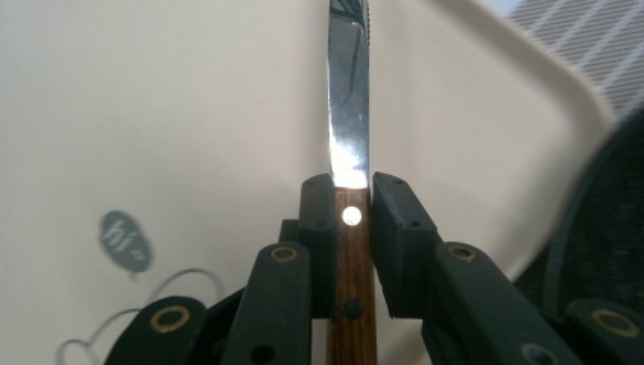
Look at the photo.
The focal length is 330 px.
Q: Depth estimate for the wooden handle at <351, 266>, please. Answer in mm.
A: 89 mm
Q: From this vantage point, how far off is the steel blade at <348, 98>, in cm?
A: 9.8 cm
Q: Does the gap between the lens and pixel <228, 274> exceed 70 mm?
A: Yes
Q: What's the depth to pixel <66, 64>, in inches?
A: 6.6 in
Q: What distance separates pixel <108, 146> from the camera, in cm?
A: 15.4 cm
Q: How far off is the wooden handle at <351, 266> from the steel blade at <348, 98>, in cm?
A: 4.9 cm
